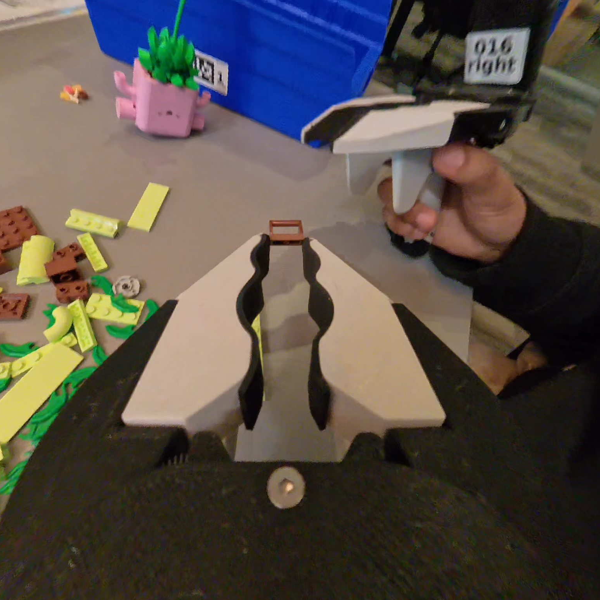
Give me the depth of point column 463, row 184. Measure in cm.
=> 20.1 cm
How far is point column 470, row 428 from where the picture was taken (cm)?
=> 6.6 cm
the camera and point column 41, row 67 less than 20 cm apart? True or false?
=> false
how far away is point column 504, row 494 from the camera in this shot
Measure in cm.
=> 5.7 cm
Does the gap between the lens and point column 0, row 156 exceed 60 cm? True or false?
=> false
